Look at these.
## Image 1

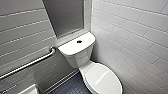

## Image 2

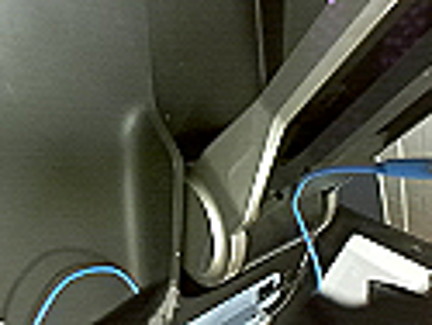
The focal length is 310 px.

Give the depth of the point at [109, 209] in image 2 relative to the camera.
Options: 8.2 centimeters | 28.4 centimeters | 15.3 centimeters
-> 28.4 centimeters
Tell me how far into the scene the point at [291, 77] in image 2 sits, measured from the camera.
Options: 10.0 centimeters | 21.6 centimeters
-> 21.6 centimeters
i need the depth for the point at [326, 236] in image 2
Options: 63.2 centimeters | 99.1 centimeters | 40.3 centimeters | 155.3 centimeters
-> 99.1 centimeters
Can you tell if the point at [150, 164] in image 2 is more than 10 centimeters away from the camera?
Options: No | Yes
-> Yes
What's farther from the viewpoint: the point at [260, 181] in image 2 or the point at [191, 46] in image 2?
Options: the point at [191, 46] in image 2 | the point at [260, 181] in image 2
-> the point at [191, 46] in image 2
